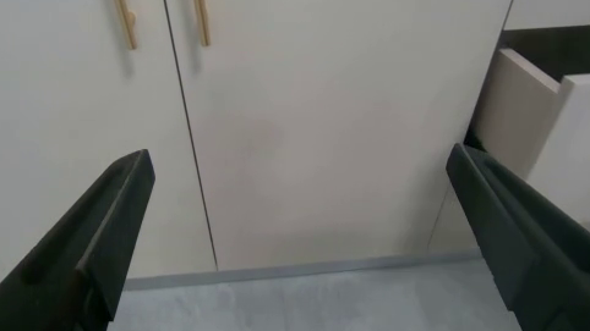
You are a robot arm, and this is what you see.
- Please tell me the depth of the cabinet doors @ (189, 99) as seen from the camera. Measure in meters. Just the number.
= 0.472
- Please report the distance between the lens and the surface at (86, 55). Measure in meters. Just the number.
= 0.416
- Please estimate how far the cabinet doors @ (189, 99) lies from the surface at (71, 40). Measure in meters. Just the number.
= 0.136
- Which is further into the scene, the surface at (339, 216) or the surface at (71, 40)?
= surface at (339, 216)
